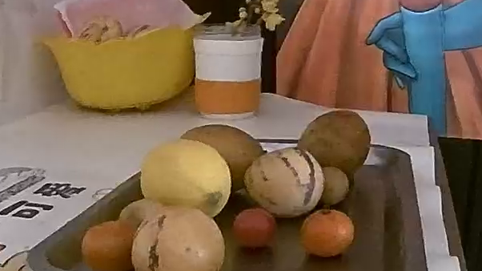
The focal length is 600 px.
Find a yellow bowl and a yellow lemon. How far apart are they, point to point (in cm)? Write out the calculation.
Yellow bowl: pixel (118, 73), depth ≈ 68.5 cm
Yellow lemon: pixel (186, 177), depth ≈ 36.4 cm
Difference in the image plane ≈ 14.3 cm
Depth difference = 68.5 - 36.4 = 32.1 cm
Straight-line distance = sqrt(difference in the image plane^2 + depth difference^2) = sqrt(14.3^2 + 32.1^2) = 35.1 cm
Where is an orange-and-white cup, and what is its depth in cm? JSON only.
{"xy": [227, 73], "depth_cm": 68.3}
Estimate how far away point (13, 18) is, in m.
0.693
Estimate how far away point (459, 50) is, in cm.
92.6
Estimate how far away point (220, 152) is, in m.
0.418
